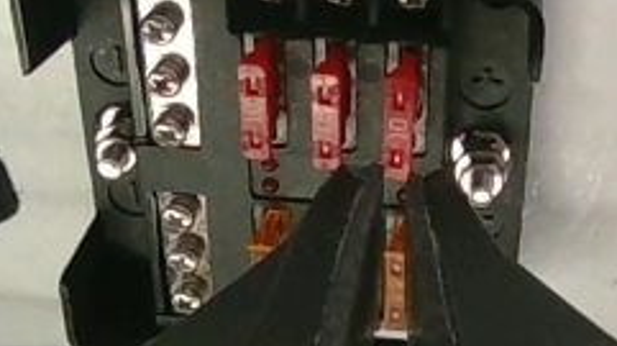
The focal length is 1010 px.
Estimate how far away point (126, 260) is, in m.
0.203
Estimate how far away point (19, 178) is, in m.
0.224
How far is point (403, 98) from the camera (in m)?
0.172
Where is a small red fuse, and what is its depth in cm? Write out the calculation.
Location: (262, 60)
Edge pixels: (259, 39), (259, 160)
Size in pixels = 160 - 39 = 121 px
True size ~ 2.2 cm
Distance from the camera = focal length * true size / size in pixels = 1010 * 2.2 / 121 = 18.4 cm
